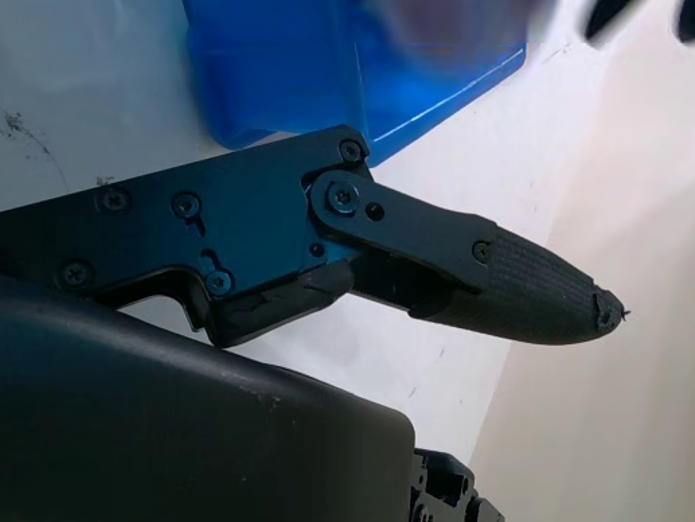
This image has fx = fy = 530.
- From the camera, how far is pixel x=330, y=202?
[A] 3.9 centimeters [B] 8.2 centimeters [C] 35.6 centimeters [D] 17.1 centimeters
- [B]
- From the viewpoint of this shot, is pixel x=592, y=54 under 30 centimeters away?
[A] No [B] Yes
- [A]
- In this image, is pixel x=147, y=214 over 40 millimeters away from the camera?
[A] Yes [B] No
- [A]
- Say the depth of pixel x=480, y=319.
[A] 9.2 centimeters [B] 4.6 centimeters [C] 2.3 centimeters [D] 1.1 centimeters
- [A]
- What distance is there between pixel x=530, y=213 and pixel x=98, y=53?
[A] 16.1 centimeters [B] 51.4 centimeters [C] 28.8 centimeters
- [B]
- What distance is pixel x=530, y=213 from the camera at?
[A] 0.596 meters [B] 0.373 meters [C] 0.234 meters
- [A]
